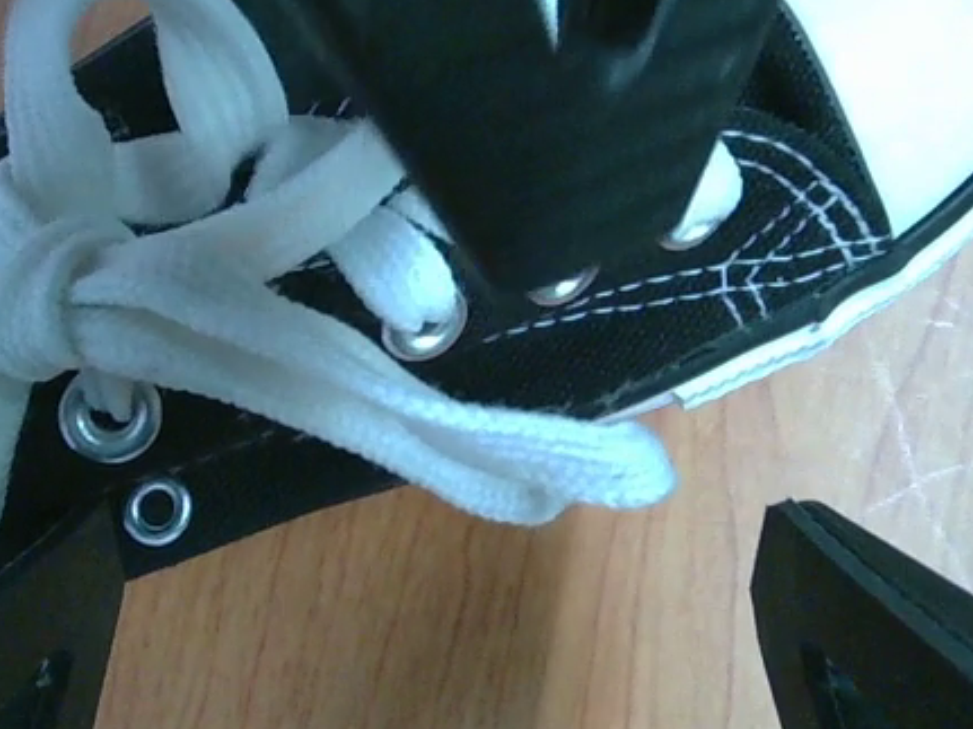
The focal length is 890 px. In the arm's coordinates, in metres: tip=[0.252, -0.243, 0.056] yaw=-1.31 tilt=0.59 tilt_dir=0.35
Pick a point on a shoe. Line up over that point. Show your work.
Shoe: at (290, 355)
Spot straight below the gripper: (453, 498)
Gap right in the picture ≈ -0.013 m
Gap up in the picture ≈ 0.021 m
Picture right, in the arm's axes = (cos(yaw), sin(yaw)) = (cos(-1.31), sin(-1.31)) = (0.258, -0.966)
Picture up, in the arm's axes = (-sin(yaw), cos(yaw)) = (0.966, 0.258)
Move = gap right × picture right + gap up × picture up = -0.013 × (0.258, -0.966) + 0.021 × (0.966, 0.258) = (0.017, 0.018) m
Goal = tip + move = (0.252, -0.243) + (0.017, 0.018) = (0.269, -0.225) m
Length of the move = √(0.017² + 0.018²) = 0.025 m
Lined up to begin with (within 0.02 m)? 0.025 ≥ 0.02, so no
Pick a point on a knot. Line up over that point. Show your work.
Knot: at (23, 305)
Spot straight below the gripper: (453, 498)
Gap right in the picture ≈ -0.037 m
Gap up in the picture ≈ 0.025 m
Picture right, in the arm's axes = (cos(yaw), sin(yaw)) = (cos(-1.31), sin(-1.31)) = (0.258, -0.966)
Picture up, in the arm's axes = (-sin(yaw), cos(yaw)) = (0.966, 0.258)
Move = gap right × picture right + gap up × picture up = -0.037 × (0.258, -0.966) + 0.025 × (0.966, 0.258) = (0.015, 0.042) m
Goal = tip + move = (0.252, -0.243) + (0.015, 0.042) = (0.267, -0.201) m
Length of the move = √(0.015² + 0.042²) = 0.045 m
Lined up to begin with (within 0.02 m)? 0.045 ≥ 0.02, so no
